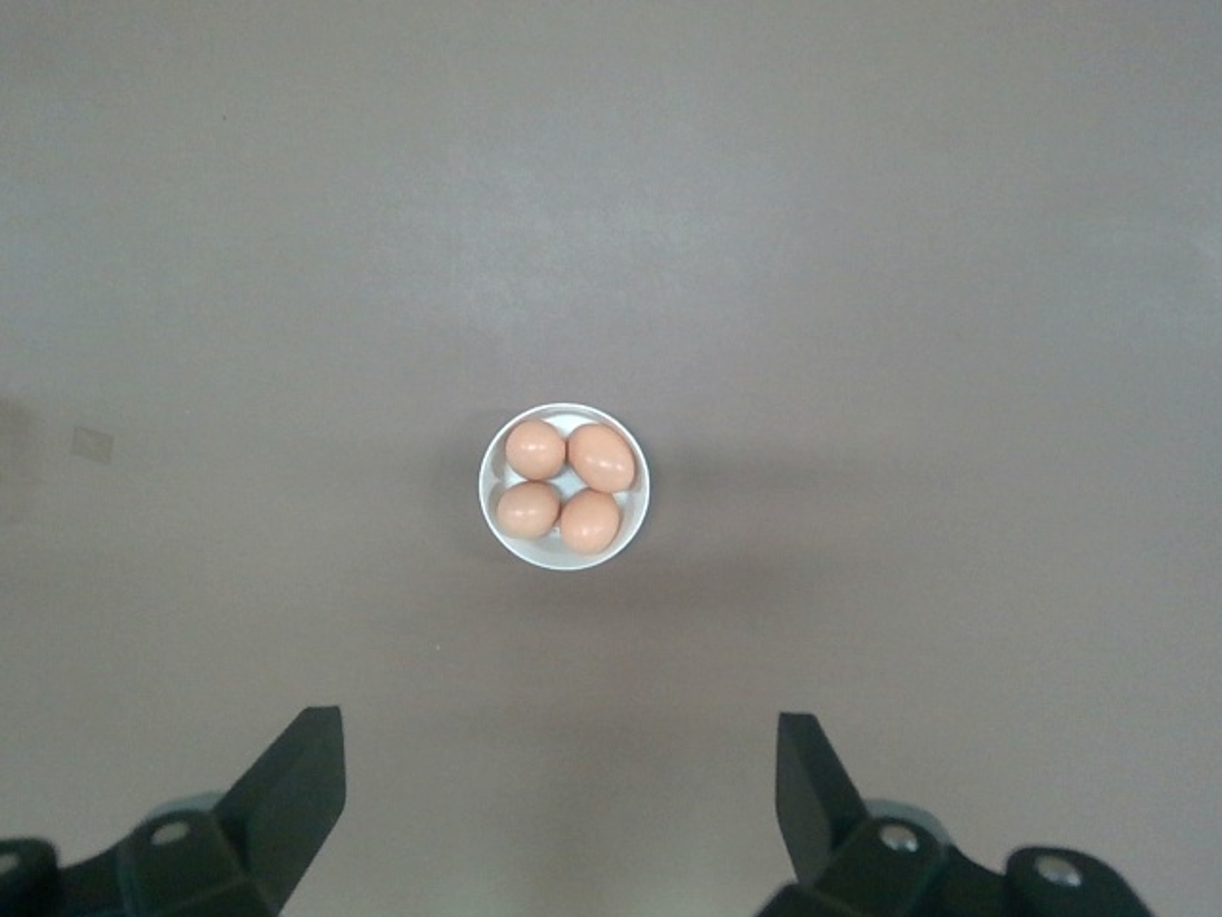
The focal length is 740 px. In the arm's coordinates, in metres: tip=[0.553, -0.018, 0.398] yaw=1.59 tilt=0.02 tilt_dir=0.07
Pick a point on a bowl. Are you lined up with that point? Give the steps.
Bowl: at (545, 553)
Where the gripper would land: (594, 475)
Error right in the image ~ -0.036 m
Error up in the image ~ -0.057 m
Image right, in the arm's axes = (cos(yaw), sin(yaw)) = (cos(1.59), sin(1.59)) = (-0.019, 1.000)
Image up, in the arm's axes = (-sin(yaw), cos(yaw)) = (-1.000, -0.019)
Move = error right * image right + error up * image up = -0.036 * (-0.019, 1.000) + (-0.057) * (-1.000, -0.019) = (0.058, -0.035) m
New position = tip + move = (0.553, -0.018) + (0.058, -0.035) = (0.611, -0.053) m
Length of the move = sqrt(0.058**2 + (-0.035)**2) = 0.068 m
Lined up (within 0.02 m)? 0.068 >= 0.02, so no
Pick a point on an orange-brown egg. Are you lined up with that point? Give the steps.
Orange-brown egg: at (527, 507)
Where the gripper would land: (594, 475)
Error right in the image ~ -0.046 m
Error up in the image ~ -0.021 m
Image right, in the arm's axes = (cos(yaw), sin(yaw)) = (cos(1.59), sin(1.59)) = (-0.019, 1.000)
Image up, in the arm's axes = (-sin(yaw), cos(yaw)) = (-1.000, -0.019)
Move = error right * image right + error up * image up = -0.046 * (-0.019, 1.000) + (-0.021) * (-1.000, -0.019) = (0.022, -0.046) m
New position = tip + move = (0.553, -0.018) + (0.022, -0.046) = (0.575, -0.064) m
Length of the move = sqrt(0.022**2 + (-0.046)**2) = 0.051 m
Lined up (within 0.02 m)? 0.051 >= 0.02, so no
